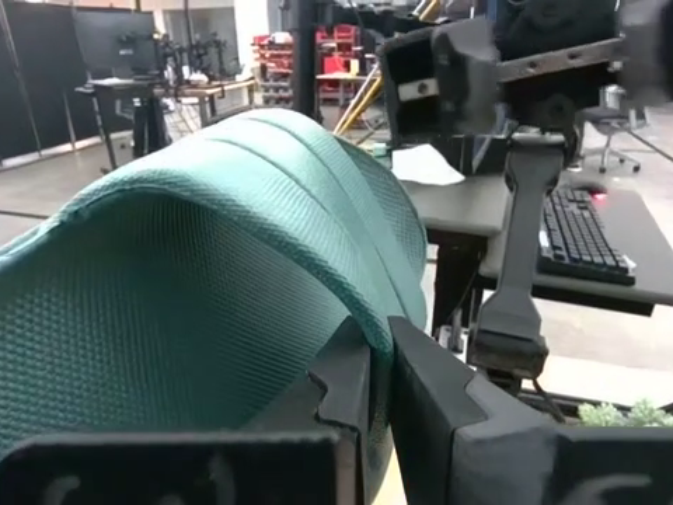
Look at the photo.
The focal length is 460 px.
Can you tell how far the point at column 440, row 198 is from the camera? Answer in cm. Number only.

94.6

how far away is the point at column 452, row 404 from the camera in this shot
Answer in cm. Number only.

6.3

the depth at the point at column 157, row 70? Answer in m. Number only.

3.937

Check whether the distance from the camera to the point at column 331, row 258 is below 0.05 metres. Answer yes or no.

No.

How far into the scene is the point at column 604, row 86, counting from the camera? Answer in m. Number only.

0.246

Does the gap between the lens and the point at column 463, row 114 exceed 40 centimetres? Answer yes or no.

No.

